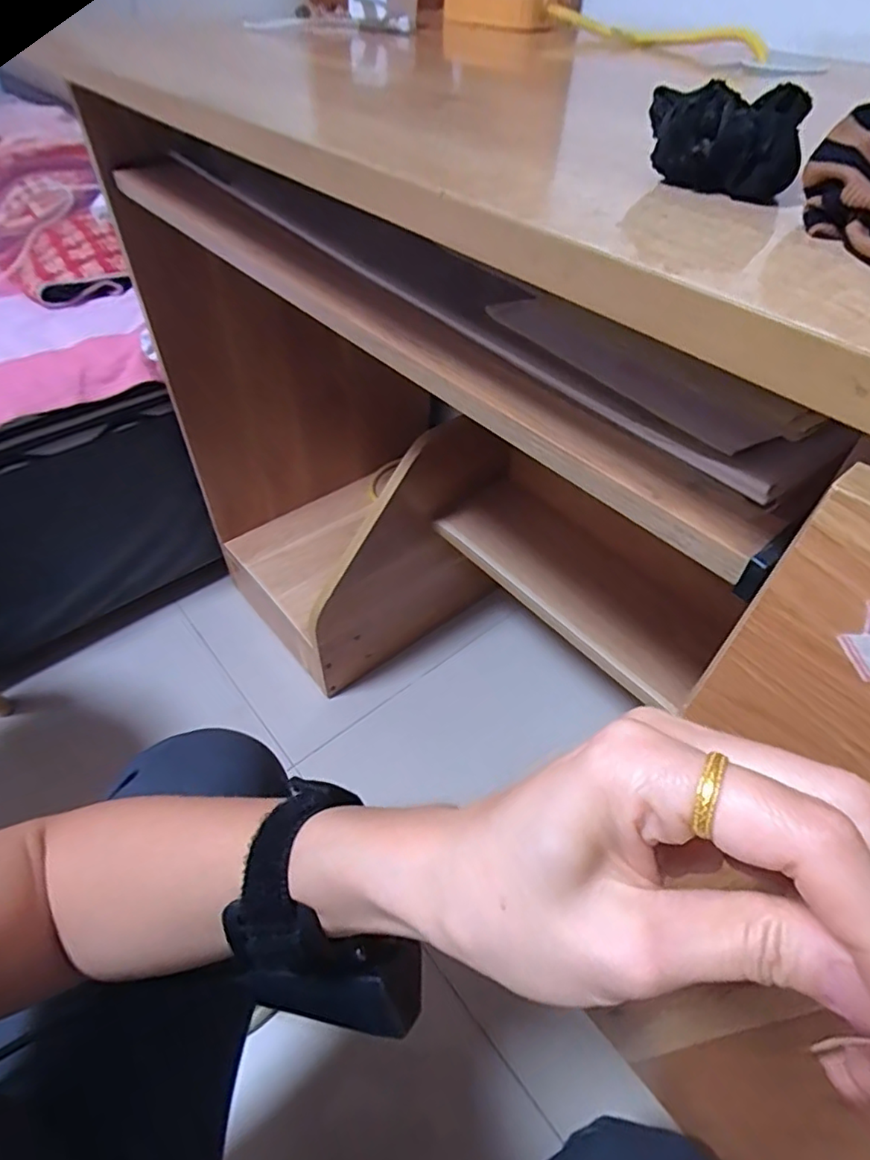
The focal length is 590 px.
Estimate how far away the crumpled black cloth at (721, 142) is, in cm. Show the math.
Edge pixels: (648, 109), (812, 108)
Real span ≈ 6.1 cm
Span in the image = √((812 - 648)² + (109 - 108)²) = 164 px
Depth = focal length × real span / span in the image = 590 × 6.1 / 164 = 21.9 cm
